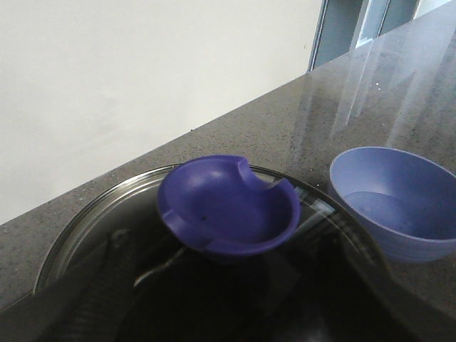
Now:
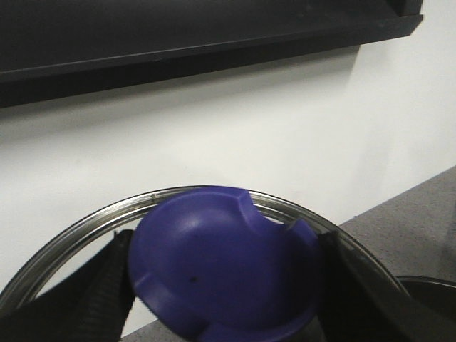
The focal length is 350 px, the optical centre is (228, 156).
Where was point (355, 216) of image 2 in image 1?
[191, 130]
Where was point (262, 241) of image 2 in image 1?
moved
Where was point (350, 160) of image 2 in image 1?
[178, 64]
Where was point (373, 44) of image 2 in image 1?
out of view
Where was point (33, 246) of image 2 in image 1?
out of view
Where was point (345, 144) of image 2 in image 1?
[169, 42]
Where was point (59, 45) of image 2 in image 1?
out of view
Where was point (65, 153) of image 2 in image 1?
out of view
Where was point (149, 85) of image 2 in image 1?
out of view
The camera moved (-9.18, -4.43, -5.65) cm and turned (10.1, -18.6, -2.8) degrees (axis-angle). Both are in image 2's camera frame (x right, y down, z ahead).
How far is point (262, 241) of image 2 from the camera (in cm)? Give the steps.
Same point in image 1: it moved, so can't triangulate
Depth by eye ~ 12.4 cm
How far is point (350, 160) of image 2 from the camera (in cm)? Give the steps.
Same point in image 1: (178, 64)
Lens distortion: small
Corrected for the turn = (178, 64) rotated by (-10.1, 18.6, 2.8) degrees = (296, 128)
Disparity in x = 296 - 350 = -54 px
Pixels from centre = 296 - 228 = 68 px
Depth = (focal length * move right - pixels from centre * move ahead) / disparity = (350 * (-9.18) - 68 * (-5.65)) / (-54) = (-3213 - (-384.2)) / (-54) = -2828.8 / (-54) = 52.4 cm
